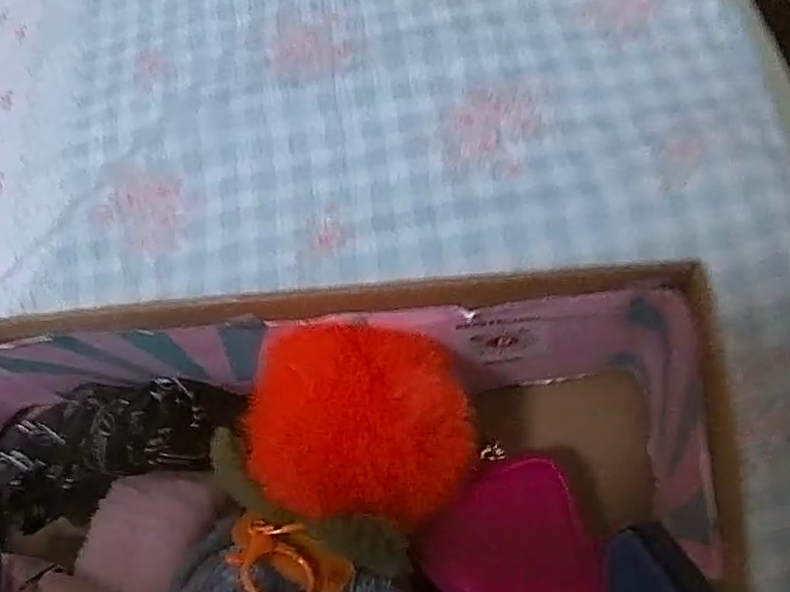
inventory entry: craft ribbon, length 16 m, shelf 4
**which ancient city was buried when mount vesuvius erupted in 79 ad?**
pompeii was buried by that eruption, along with nearby herculaneum.

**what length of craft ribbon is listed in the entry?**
the entry lists 16 m of craft ribbon.

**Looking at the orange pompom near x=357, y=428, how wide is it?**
6.6 cm.

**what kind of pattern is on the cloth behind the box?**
it has a pale blue and white check with pinkish flowers scattered over it.

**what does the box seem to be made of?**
it looks like it's made of cardboard.

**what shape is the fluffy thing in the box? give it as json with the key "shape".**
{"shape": "round"}

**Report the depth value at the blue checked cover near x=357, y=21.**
32.4 cm.

